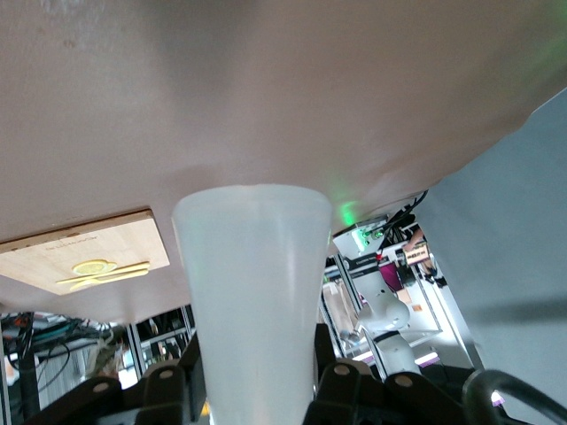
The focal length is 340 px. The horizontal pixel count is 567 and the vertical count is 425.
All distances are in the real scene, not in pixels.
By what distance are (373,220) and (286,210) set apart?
4.092 feet

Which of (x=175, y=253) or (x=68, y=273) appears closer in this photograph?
(x=68, y=273)

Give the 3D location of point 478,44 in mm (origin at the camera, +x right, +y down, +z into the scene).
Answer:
(237, -207, 416)

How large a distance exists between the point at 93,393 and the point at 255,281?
0.059m

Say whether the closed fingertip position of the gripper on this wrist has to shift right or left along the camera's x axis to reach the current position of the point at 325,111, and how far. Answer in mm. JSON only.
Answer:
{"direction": "right", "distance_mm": 62}

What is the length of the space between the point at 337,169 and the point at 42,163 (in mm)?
469

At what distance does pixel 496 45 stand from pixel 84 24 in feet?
1.513

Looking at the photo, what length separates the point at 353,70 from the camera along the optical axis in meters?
0.378

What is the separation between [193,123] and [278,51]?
12.0cm

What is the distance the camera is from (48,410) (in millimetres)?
97

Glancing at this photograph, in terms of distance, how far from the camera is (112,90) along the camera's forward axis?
0.947 feet

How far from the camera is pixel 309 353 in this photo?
0.127m

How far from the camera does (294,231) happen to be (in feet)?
0.389

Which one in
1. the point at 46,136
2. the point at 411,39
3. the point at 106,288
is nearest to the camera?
the point at 46,136

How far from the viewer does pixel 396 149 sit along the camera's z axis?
0.668m

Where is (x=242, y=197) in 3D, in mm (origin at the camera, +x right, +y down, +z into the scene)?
(-15, -6, 116)

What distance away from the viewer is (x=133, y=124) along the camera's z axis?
33.7cm

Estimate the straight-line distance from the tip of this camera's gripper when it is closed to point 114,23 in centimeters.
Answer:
23.0

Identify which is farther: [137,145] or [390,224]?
[390,224]

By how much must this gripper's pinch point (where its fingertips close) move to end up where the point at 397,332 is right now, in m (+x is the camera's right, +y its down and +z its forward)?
(0.429, 0.384, 1.112)

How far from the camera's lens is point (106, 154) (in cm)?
36.7

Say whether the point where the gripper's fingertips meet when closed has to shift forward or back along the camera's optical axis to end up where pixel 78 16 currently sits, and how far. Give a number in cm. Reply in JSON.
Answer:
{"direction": "forward", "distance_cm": 5.7}

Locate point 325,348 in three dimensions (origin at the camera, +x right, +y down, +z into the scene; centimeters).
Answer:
(1.6, 5.2, 13.3)

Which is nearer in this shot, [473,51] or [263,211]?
[263,211]

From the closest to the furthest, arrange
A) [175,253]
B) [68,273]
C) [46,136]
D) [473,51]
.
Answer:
[46,136] < [473,51] < [68,273] < [175,253]

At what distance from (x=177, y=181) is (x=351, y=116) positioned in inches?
10.24

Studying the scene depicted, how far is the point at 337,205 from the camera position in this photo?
0.932 metres
